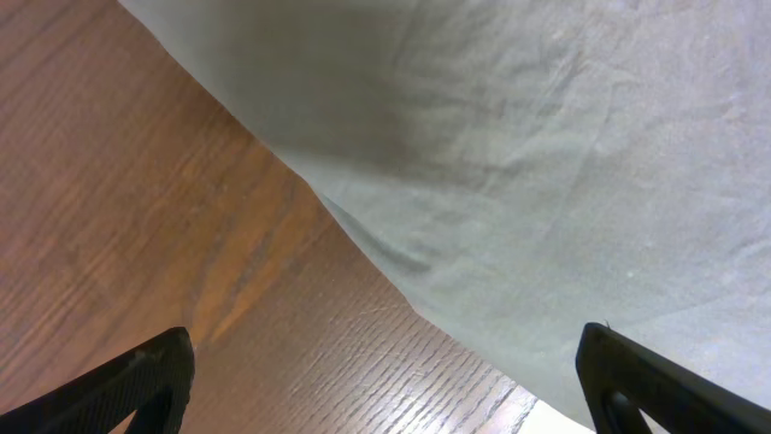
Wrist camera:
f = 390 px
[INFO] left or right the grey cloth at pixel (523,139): right
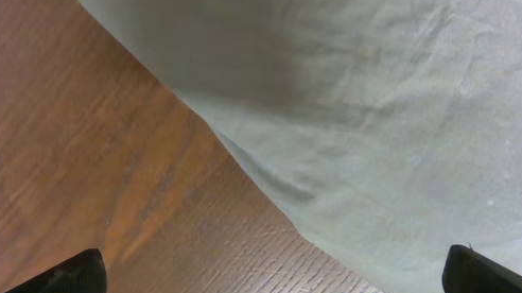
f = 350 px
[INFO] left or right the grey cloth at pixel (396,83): right
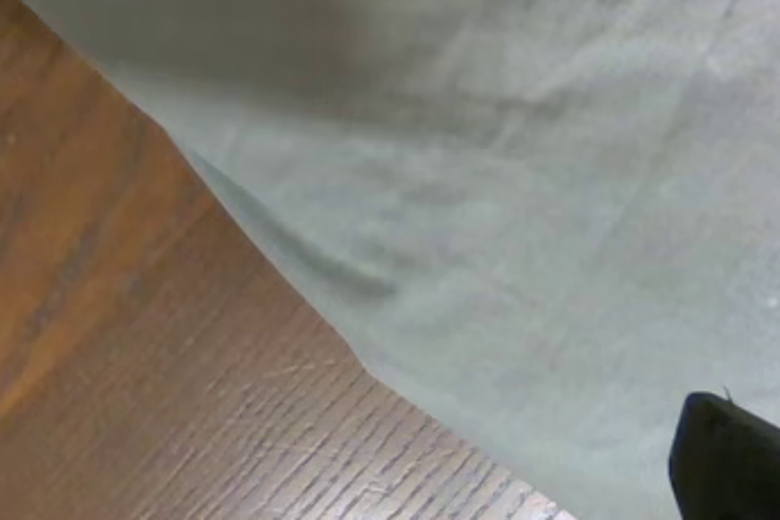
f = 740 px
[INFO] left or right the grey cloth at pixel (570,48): right
